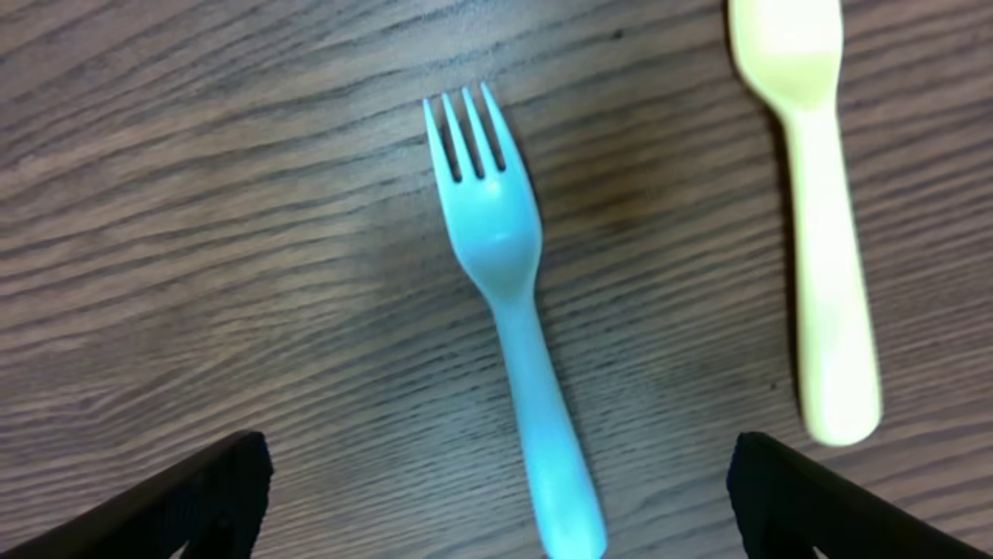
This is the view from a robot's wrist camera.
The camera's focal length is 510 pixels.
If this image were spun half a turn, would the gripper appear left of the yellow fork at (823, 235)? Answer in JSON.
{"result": "no"}
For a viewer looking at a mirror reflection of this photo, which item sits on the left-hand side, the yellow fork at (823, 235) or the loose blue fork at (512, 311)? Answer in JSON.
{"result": "the yellow fork"}
